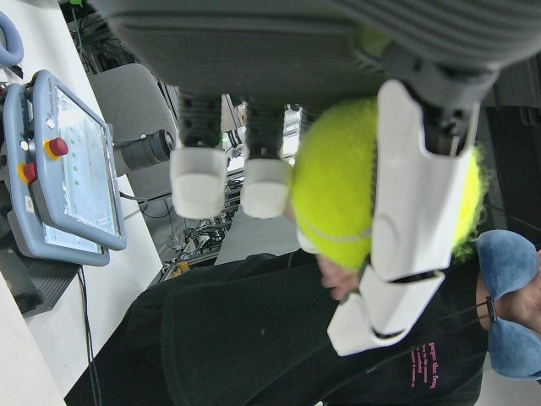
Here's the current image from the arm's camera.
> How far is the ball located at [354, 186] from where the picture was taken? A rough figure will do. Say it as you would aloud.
eleven centimetres
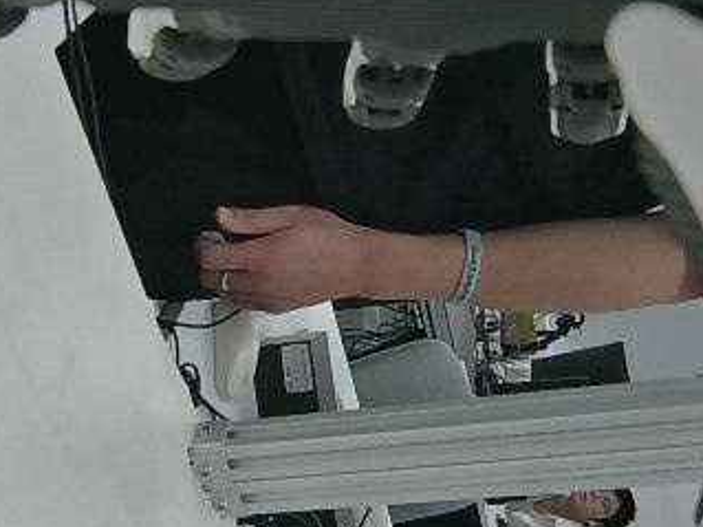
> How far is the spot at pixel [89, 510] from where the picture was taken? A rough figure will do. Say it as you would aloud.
fifty-three centimetres
